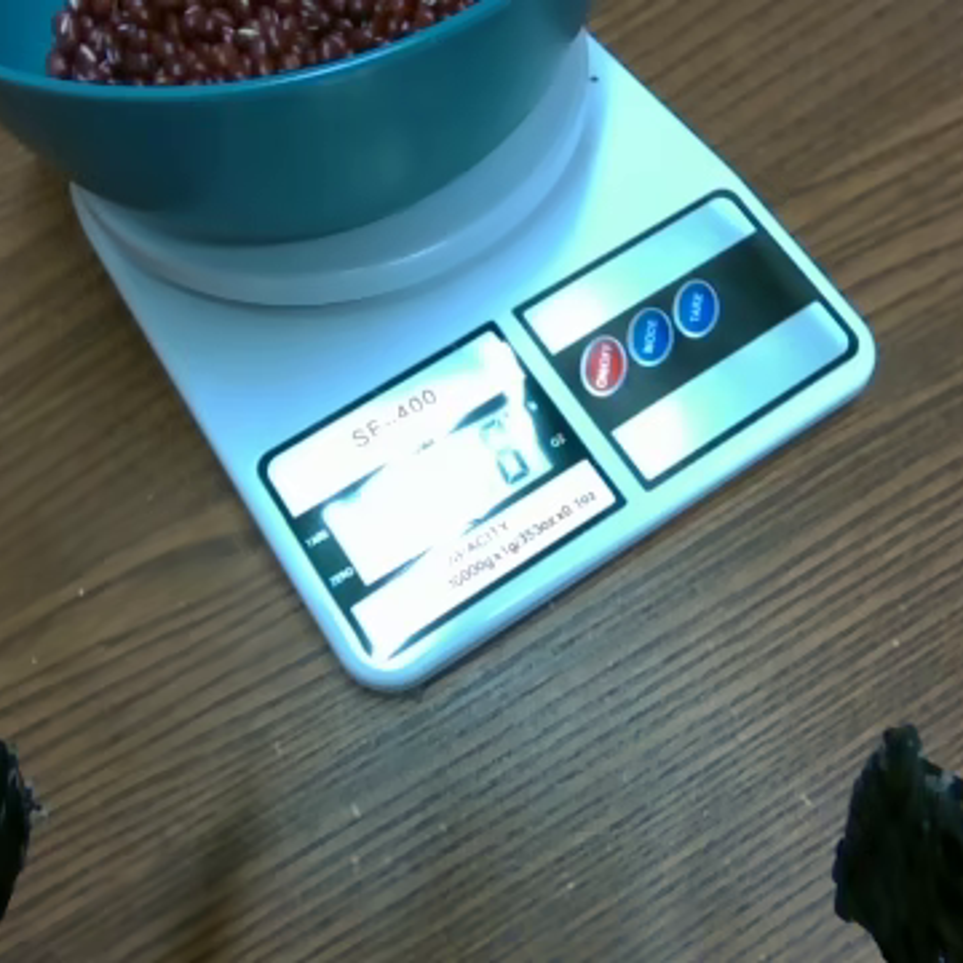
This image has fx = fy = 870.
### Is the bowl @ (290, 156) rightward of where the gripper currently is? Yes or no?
No

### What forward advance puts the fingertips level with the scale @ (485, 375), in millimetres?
130 millimetres more.

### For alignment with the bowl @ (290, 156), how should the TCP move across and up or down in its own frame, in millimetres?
Move the gripper 29 millimetres to the left and 56 millimetres up.

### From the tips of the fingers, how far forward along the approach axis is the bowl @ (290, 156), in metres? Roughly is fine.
0.10 metres along the approach axis.

